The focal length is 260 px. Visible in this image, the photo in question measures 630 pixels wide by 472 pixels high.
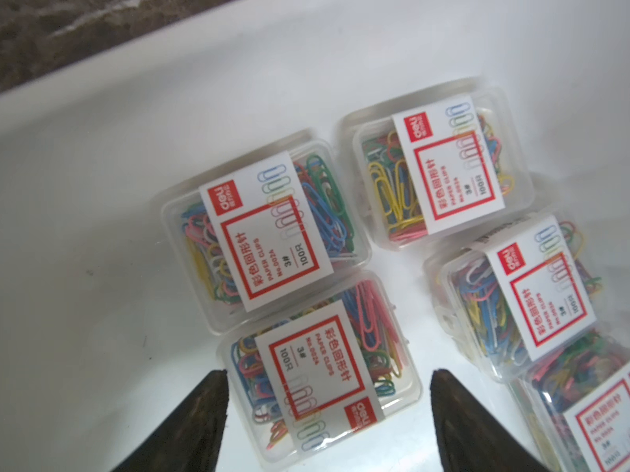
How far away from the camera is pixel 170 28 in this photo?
0.13 meters

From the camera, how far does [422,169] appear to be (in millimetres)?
103

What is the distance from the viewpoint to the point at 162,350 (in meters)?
0.13

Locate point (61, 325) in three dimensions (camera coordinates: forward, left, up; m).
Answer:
(0.124, 0.113, -0.037)

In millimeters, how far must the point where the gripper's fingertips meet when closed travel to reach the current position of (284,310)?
30

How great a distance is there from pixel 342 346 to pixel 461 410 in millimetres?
41

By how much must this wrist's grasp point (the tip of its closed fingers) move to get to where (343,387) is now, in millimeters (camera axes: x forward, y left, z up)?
(3, -6, -3)

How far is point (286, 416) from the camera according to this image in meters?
0.10

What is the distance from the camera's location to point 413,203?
10.6 centimetres

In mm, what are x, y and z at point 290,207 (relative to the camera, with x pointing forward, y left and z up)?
(100, 9, 10)

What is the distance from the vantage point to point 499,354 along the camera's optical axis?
10.9cm

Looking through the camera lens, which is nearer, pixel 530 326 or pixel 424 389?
pixel 530 326

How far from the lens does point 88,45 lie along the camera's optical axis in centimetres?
12.7

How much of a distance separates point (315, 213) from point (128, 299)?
0.310ft

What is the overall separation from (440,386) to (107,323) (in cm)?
14.1

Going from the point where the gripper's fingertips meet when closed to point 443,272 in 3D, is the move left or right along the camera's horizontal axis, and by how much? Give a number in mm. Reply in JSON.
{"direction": "right", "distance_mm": 51}

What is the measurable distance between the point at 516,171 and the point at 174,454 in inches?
5.79

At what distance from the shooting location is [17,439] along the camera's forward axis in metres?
0.12

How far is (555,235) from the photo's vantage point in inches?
4.18

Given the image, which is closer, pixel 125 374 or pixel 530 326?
pixel 530 326

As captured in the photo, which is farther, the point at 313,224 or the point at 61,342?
the point at 61,342

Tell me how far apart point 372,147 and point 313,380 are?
0.09 m

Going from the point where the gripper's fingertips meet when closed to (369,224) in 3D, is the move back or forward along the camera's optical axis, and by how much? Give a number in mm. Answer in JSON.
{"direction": "forward", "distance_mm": 22}

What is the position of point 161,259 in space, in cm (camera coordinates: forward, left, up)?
(12.7, 7.1, -1.0)
